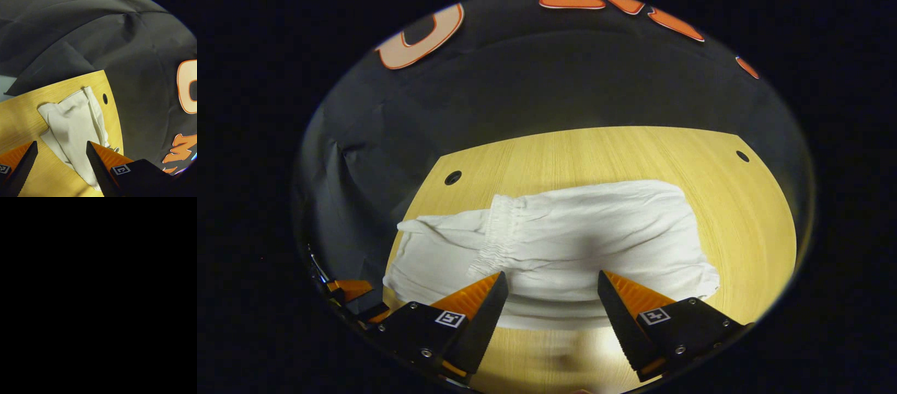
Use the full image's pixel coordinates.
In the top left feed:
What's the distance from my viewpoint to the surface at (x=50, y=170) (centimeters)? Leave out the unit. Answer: 16.6
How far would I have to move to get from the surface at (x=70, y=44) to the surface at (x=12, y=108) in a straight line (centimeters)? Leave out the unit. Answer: 42.2
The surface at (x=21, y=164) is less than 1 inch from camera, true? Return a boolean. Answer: false
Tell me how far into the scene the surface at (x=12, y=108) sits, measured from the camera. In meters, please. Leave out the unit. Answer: 0.133
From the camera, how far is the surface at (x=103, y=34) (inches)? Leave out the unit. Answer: 15.1
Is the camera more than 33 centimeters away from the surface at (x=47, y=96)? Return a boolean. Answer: false
